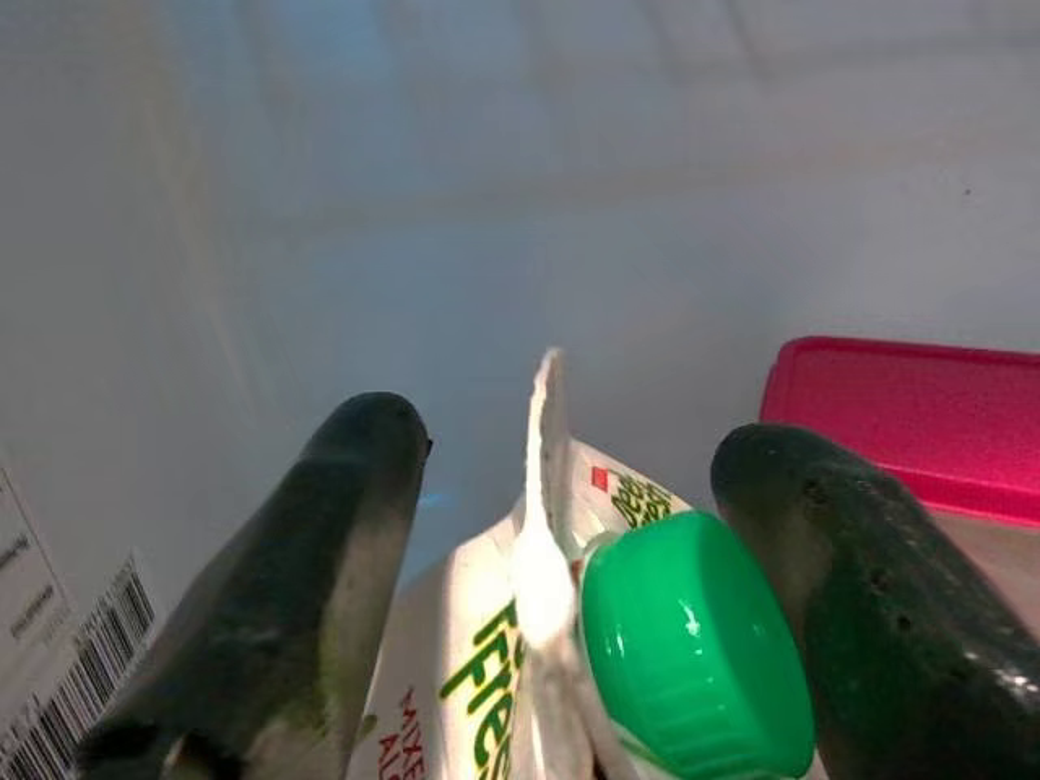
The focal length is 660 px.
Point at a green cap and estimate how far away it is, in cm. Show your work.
Location: (693, 652)
Edges: (600, 694), (787, 626)
Size in pixels = sqrt((787 - 600)^2 + (694 - 626)^2) = 199 px
True size ≈ 2.3 cm
Distance from the camera = focal length * true size / size in pixels = 660 * 2.3 / 199 = 7.6 cm
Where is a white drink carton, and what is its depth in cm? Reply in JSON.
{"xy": [473, 681], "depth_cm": 8.6}
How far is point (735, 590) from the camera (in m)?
0.075
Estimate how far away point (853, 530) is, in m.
0.067
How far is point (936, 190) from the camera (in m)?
0.199
